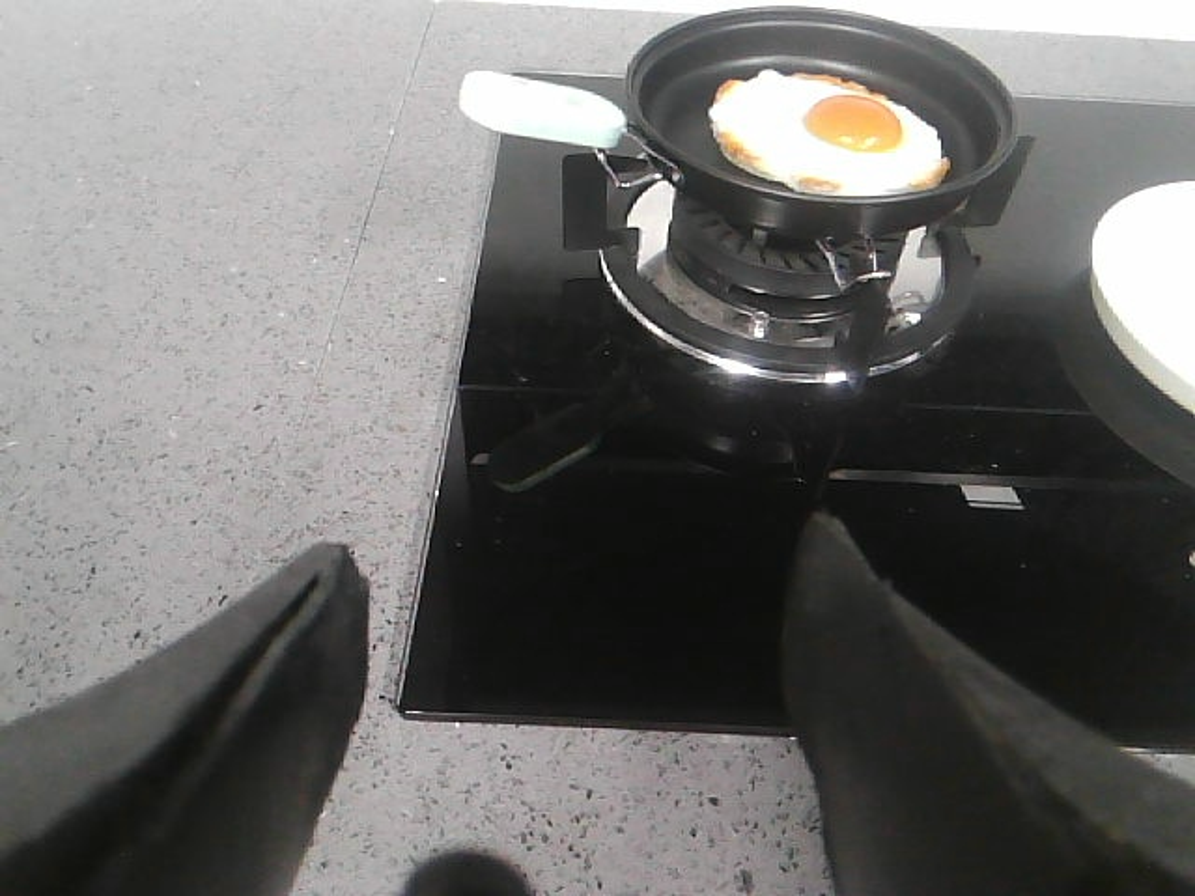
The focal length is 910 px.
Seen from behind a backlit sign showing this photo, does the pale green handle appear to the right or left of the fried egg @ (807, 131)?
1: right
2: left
1
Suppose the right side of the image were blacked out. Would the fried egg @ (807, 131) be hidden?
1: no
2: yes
2
